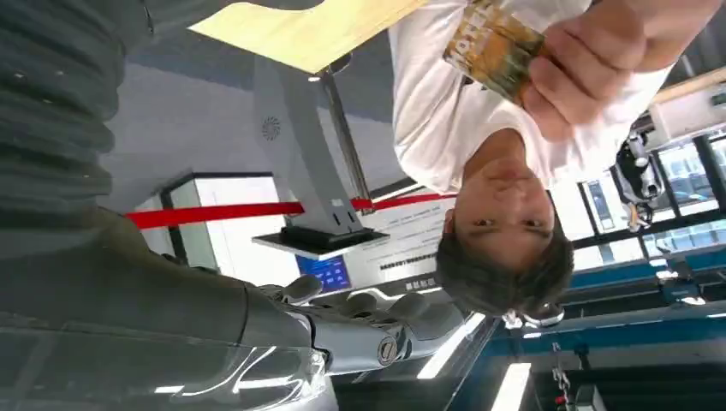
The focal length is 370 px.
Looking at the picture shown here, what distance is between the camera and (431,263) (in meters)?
7.503

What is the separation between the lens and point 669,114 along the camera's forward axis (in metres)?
2.224
